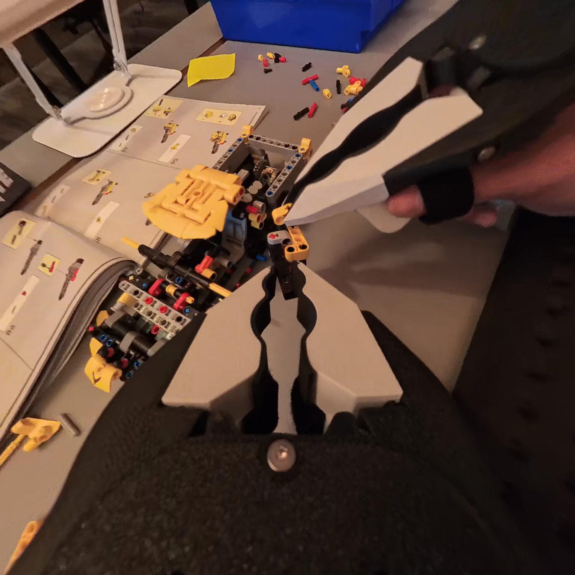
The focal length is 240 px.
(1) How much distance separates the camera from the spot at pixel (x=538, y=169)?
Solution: about 10.8 cm
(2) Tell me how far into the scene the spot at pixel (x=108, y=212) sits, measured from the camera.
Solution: about 26.7 cm
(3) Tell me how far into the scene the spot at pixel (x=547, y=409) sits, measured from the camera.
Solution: about 12.6 cm
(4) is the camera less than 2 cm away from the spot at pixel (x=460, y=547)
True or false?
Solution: false
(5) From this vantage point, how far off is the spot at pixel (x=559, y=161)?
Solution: about 10.6 cm
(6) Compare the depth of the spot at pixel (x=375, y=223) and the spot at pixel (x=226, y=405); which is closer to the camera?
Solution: the spot at pixel (x=226, y=405)
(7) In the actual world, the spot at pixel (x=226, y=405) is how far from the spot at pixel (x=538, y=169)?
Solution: about 16.0 cm
